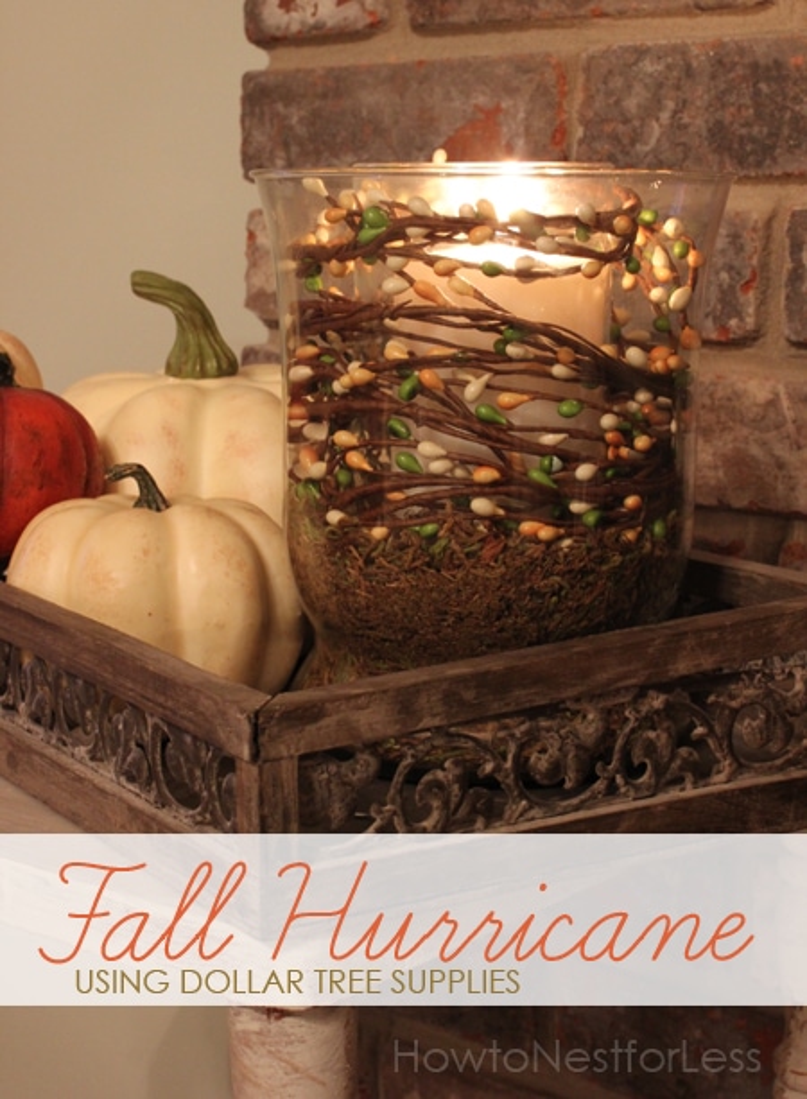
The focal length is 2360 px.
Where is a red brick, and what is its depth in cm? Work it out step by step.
Position in the image: (407, 112)
Endpoints: (242, 119), (565, 104)
Size in the image = √((565 − 242)² + (119 − 104)²) = 323 px
Physical size ≈ 15.6 cm
Depth = focal length × physical size ÷ size in the image = 2360 × 15.6 ÷ 323 = 114.0 cm
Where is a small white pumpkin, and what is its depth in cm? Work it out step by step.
Position in the image: (192, 411)
Endpoints: (131, 276), (282, 522)
Size in the image = √((282 − 131)² + (522 − 276)²) = 289 px
Physical size ≈ 12.3 cm
Depth = focal length × physical size ÷ size in the image = 2360 × 12.3 ÷ 289 = 100.4 cm
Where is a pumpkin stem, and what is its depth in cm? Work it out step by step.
Position in the image: (189, 328)
Endpoints: (147, 271), (221, 377)
Size in the image = √((221 − 147)² + (377 − 271)²) = 129 px
Physical size ≈ 5.8 cm
Depth = focal length × physical size ÷ size in the image = 2360 × 5.8 ÷ 129 = 106.1 cm
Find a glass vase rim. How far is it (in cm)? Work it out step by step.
Position in the image: (499, 171)
Endpoints: (251, 171), (732, 174)
Size in the image = √((732 − 251)² + (174 − 171)²) = 481 px
Physical size ≈ 17.0 cm
Depth = focal length × physical size ÷ size in the image = 2360 × 17.0 ÷ 481 = 83.4 cm
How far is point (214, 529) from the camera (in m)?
0.92
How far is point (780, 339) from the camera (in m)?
1.03
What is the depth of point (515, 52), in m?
1.10
